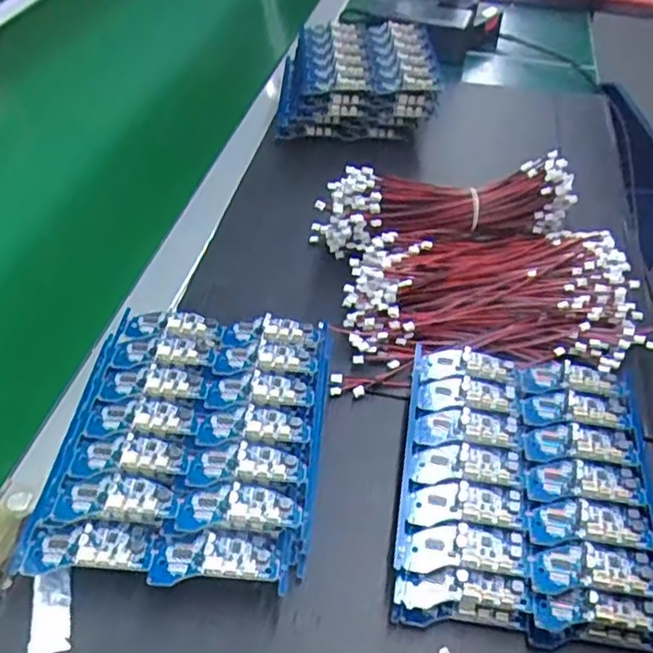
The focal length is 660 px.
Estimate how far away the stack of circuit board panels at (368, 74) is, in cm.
68.0
